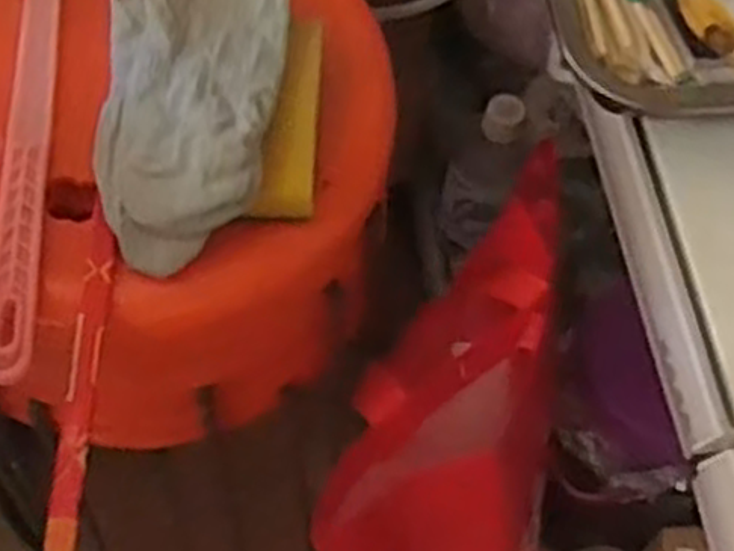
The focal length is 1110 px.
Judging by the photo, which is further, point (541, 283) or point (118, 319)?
point (541, 283)

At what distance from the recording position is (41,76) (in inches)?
21.37

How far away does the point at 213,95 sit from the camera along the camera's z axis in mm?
490

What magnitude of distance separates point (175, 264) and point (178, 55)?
93 mm

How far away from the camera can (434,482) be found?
58.2 cm

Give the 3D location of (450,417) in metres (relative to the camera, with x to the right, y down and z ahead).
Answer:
(0.049, 0.083, 0.646)

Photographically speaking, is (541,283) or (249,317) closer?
(249,317)

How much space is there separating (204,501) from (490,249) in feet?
0.84

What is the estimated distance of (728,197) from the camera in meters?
0.58

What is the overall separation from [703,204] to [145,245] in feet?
0.92

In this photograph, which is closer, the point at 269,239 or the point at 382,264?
the point at 269,239

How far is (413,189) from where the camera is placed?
102.8cm

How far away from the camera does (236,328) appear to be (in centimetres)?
53.7

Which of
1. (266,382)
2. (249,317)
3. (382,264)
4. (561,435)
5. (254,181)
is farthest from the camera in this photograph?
(382,264)

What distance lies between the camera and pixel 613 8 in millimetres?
562

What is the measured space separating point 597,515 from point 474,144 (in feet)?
1.06

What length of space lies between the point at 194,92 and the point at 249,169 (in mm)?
46

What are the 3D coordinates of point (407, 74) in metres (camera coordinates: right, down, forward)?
(0.035, -0.175, 0.980)

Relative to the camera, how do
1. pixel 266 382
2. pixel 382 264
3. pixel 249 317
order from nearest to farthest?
pixel 249 317
pixel 266 382
pixel 382 264

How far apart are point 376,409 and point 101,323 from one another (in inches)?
6.85

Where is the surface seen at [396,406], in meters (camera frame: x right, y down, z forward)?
(0.016, 0.072, 0.599)

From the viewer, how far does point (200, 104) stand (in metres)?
0.48

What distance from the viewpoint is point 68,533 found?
435 millimetres
